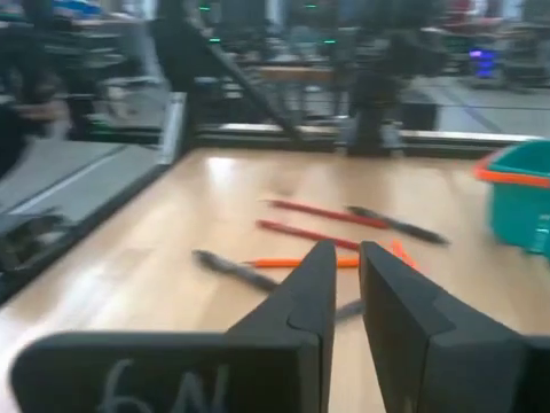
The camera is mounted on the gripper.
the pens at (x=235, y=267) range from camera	39.5 cm
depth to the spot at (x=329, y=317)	7.5 cm
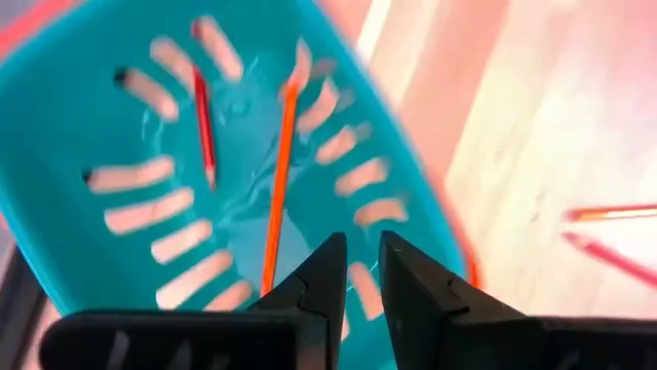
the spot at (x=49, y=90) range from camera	15.7 cm
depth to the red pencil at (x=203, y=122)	22.6 cm
